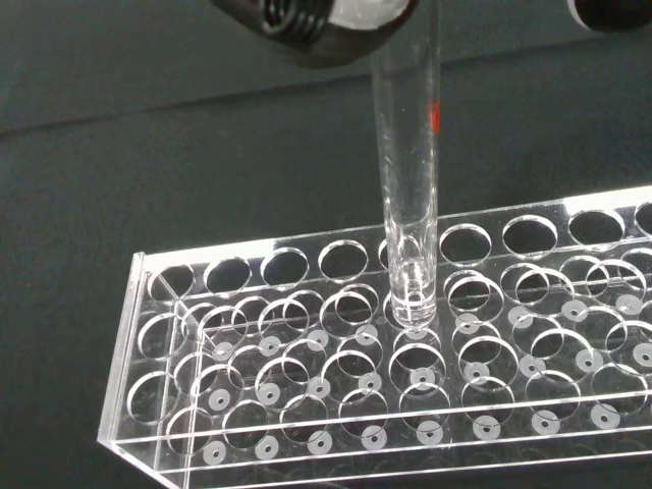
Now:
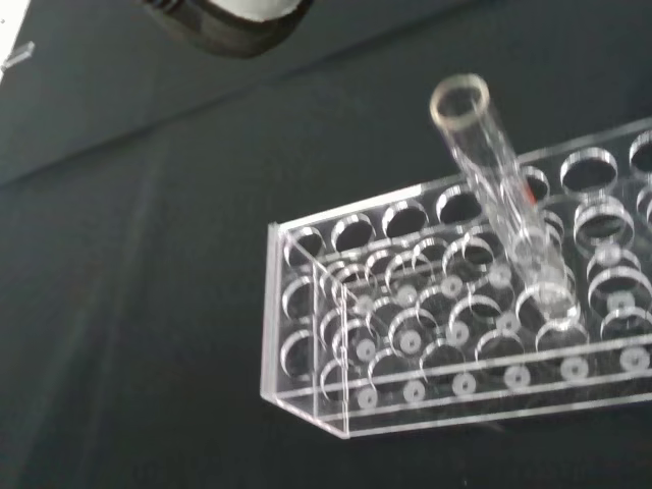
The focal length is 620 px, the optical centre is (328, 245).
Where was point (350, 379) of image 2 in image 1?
[198, 430]
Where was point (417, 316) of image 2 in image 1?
[282, 365]
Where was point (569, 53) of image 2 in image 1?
[446, 134]
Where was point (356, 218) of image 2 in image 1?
[234, 258]
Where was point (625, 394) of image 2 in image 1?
[474, 463]
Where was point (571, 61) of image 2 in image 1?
[447, 141]
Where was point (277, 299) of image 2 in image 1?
[132, 333]
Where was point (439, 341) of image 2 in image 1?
[301, 394]
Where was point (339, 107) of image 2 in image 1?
[222, 146]
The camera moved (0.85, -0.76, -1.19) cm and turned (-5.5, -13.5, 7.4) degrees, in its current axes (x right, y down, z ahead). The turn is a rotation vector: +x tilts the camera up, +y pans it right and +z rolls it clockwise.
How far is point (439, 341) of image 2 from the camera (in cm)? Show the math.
Match in image 1: (301, 394)
Lens distortion: small
Corrected for the turn = (301, 394) rotated by (5.5, 13.5, -7.4) degrees = (463, 327)
Shift in x = 463 - 439 = 24 px
Pixels from centre = 463 - 328 = 135 px
Depth = (focal length × move right - pixels from centre × move ahead) / shift = (620 × 0.85 - 135 × (-1.19)) / 24 = (527 - (-160.65)) / 24 = 687.65 / 24 = 28.7 cm
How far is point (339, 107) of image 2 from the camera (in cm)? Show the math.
Match in image 1: (222, 146)
Lens distortion: small
Corrected for the turn = (222, 146) rotated by (5.5, 13.5, -7.4) degrees = (352, 91)
Shift in y = 91 - 107 = -16 px
Pixels from centre = 91 - 245 = -154 px
Depth = (focal length × move down - pixels from centre × move ahead) / shift = (620 × (-0.76) - (-154) × (-1.19)) / (-16) = (-471.2 - 183.26) / (-16) = -654.46 / (-16) = 40.9 cm
